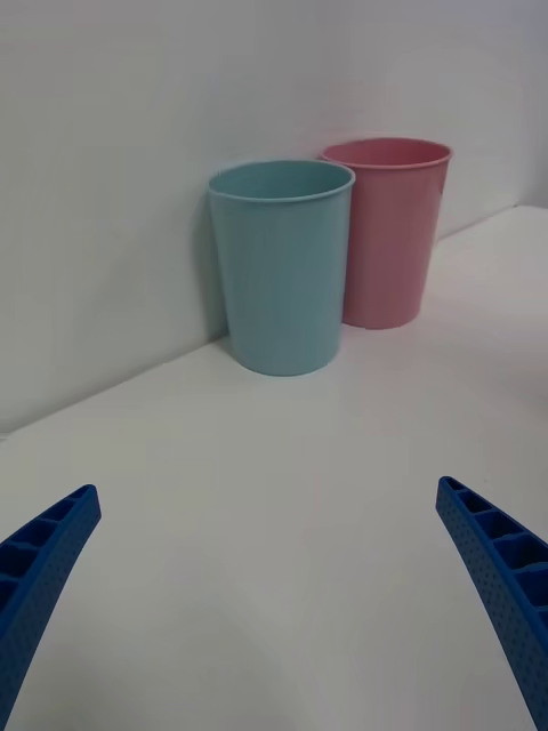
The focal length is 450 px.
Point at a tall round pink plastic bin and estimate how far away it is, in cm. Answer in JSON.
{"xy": [396, 197], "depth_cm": 52.5}
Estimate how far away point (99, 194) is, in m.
0.46
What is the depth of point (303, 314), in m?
0.51
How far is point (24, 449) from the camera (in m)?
0.49
